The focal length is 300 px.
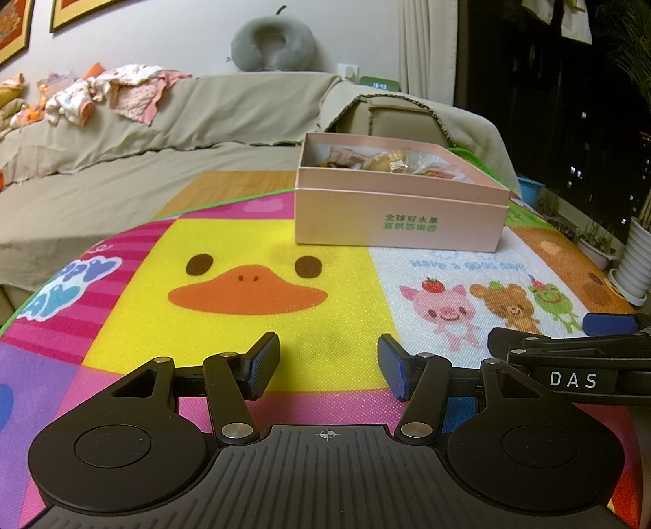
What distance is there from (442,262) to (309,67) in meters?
1.165

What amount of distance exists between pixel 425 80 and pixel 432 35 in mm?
158

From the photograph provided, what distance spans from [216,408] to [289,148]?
939 millimetres

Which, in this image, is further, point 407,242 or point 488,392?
point 407,242

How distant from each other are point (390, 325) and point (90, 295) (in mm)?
220

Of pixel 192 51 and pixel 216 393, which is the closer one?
pixel 216 393

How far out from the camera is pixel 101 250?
0.749 ft

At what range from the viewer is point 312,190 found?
23.4 centimetres

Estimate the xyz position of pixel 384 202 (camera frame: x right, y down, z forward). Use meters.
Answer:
(0.046, -0.054, 0.242)

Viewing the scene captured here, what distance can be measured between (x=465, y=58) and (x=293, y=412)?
37.41 inches

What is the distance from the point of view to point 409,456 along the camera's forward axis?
0.053 meters

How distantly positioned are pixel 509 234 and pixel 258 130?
904 millimetres

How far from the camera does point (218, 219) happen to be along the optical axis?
0.987ft

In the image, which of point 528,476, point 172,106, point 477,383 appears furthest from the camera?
point 172,106

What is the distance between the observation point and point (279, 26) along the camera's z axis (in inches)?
35.28

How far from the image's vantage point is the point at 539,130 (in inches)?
80.47

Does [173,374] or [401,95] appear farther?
[401,95]

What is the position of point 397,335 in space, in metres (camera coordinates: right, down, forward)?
(0.043, 0.041, 0.179)

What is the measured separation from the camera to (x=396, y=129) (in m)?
0.453

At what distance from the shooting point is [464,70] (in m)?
0.679

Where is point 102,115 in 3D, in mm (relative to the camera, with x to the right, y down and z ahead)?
(-878, -598, 831)

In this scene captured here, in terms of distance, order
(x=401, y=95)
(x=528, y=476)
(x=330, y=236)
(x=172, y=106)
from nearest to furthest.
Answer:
(x=528, y=476)
(x=330, y=236)
(x=401, y=95)
(x=172, y=106)

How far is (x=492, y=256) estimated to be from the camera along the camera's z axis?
26.6cm
